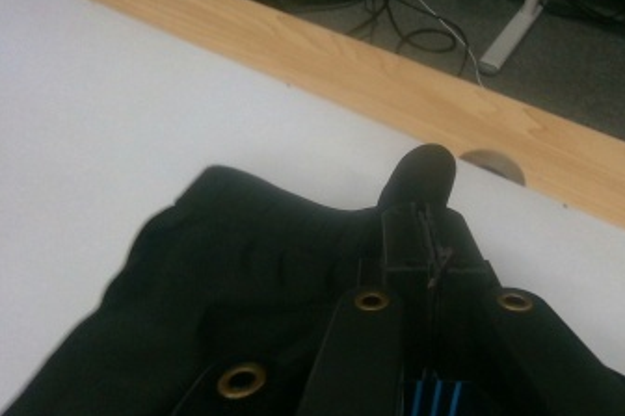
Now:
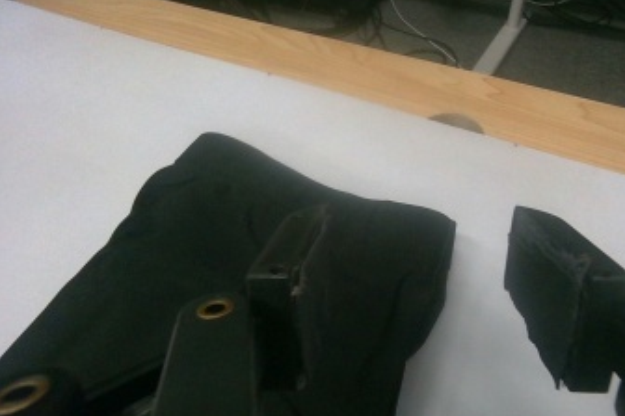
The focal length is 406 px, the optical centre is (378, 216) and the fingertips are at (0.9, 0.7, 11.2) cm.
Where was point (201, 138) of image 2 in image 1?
[208, 172]
